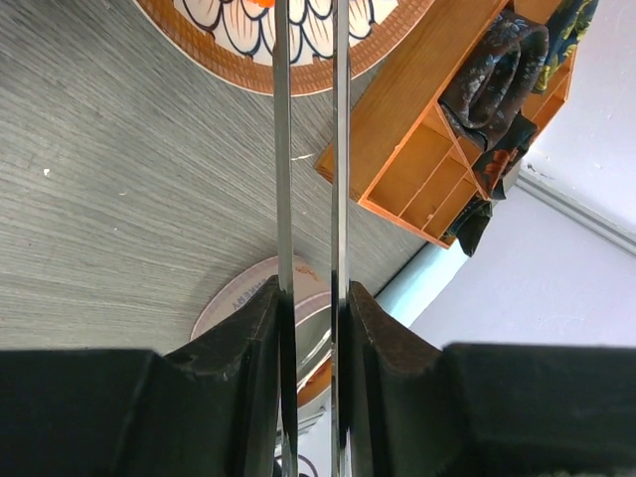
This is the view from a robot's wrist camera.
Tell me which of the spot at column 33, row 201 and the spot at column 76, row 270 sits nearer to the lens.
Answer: spot at column 33, row 201
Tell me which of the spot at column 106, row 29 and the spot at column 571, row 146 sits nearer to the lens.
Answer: spot at column 106, row 29
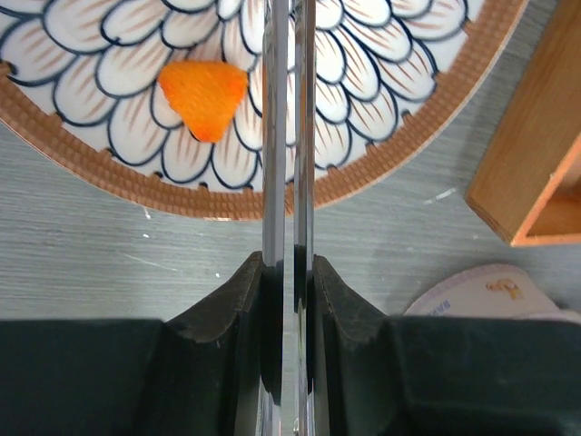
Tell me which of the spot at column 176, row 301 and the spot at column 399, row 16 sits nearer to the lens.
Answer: spot at column 399, row 16
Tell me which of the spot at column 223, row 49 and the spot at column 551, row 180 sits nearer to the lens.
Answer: spot at column 223, row 49
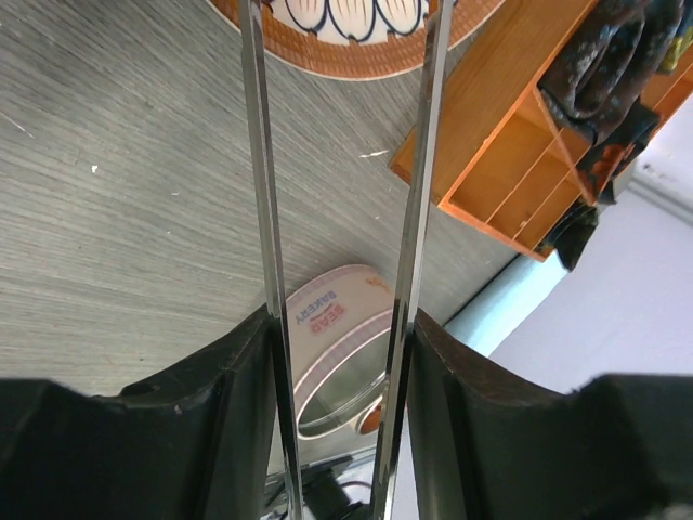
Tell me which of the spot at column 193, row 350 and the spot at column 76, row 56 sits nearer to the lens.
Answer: spot at column 76, row 56
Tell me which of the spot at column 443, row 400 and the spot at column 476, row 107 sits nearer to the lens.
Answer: spot at column 443, row 400
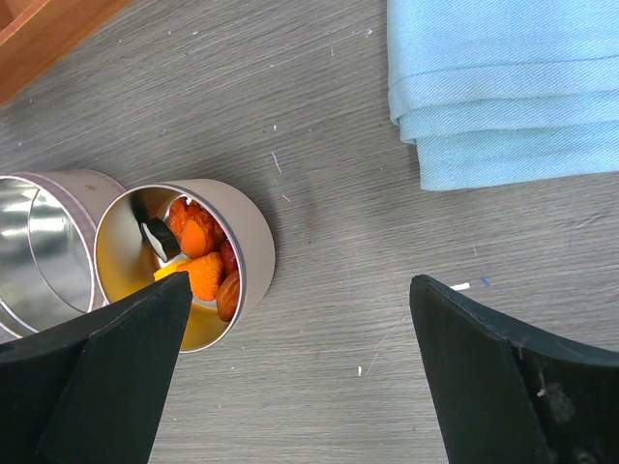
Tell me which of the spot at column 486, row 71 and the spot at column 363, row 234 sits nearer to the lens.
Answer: spot at column 486, row 71
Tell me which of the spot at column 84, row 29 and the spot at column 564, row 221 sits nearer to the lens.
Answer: spot at column 564, row 221
